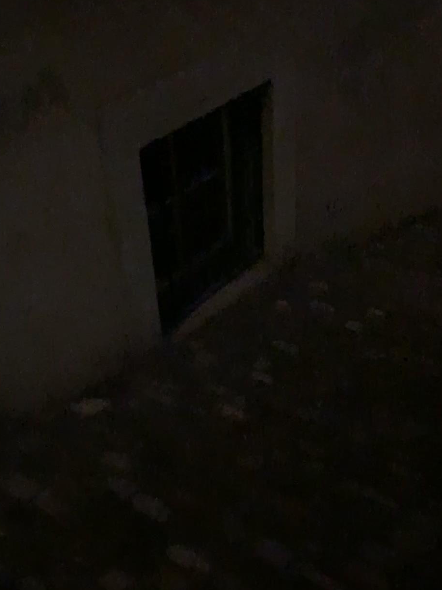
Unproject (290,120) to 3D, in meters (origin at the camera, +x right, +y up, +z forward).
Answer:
(0.27, 0.68, 2.98)

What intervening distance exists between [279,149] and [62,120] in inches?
47.3

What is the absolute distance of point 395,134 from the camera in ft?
12.2

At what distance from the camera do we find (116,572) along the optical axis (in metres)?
1.66

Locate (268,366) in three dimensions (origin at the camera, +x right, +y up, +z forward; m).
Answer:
(0.16, -0.24, 2.56)

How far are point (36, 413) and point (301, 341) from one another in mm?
998

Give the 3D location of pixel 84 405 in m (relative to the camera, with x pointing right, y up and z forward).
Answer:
(-0.40, -0.33, 2.25)

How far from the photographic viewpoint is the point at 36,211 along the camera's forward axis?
199 centimetres

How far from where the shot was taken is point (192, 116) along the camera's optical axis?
250 cm

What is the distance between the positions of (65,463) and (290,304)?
1259 millimetres

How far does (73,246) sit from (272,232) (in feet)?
3.98

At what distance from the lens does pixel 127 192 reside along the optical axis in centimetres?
229

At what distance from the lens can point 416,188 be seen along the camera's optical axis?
408 centimetres

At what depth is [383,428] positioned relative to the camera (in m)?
2.26

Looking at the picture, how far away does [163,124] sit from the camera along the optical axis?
7.78ft

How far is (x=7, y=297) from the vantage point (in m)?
1.98
